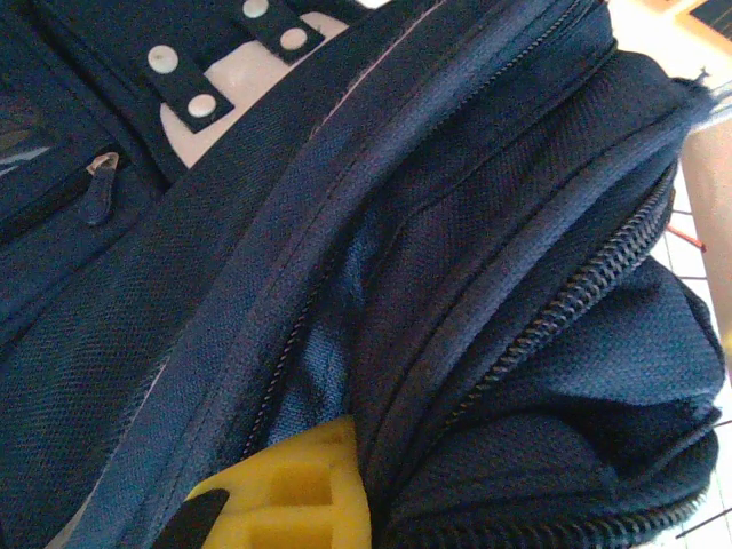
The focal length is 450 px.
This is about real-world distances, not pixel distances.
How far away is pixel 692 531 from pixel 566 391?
64.4cm

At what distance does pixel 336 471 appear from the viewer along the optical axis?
70 mm

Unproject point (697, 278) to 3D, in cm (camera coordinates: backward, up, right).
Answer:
(-65.2, -0.2, 48.5)

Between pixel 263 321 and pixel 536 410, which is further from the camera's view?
pixel 263 321

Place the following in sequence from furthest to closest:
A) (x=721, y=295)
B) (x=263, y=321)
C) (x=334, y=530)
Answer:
(x=721, y=295) → (x=263, y=321) → (x=334, y=530)

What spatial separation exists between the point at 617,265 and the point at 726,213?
0.83 metres

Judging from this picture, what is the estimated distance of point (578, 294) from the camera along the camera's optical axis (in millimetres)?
63

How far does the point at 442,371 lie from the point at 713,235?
843mm

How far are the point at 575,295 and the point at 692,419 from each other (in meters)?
0.02

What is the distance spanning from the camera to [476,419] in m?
0.06

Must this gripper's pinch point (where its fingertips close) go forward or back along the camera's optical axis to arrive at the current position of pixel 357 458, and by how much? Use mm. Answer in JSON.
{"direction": "back", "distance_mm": 21}

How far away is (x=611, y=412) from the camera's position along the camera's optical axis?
0.207 ft

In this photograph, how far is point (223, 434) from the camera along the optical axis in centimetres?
8.5

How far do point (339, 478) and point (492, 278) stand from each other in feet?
0.12

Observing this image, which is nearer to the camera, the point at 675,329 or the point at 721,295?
the point at 675,329

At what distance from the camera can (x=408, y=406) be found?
6.4 cm

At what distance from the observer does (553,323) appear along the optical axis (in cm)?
6.3

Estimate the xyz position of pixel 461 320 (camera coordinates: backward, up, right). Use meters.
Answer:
(-0.064, -0.006, 0.014)

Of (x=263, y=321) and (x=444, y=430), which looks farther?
(x=263, y=321)

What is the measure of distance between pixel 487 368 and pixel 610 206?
0.03m

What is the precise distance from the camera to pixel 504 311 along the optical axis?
2.57 inches

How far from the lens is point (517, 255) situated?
6.4 centimetres

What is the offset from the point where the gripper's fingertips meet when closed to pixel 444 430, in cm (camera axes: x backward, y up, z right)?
(2.9, 1.2, 1.0)

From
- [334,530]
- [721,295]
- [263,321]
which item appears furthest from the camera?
[721,295]

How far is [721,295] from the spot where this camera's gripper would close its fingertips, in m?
0.80

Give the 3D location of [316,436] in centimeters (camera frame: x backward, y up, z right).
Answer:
(-8.1, -2.9, -0.9)

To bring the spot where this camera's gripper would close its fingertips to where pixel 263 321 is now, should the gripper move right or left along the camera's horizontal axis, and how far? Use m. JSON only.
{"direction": "left", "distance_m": 0.020}
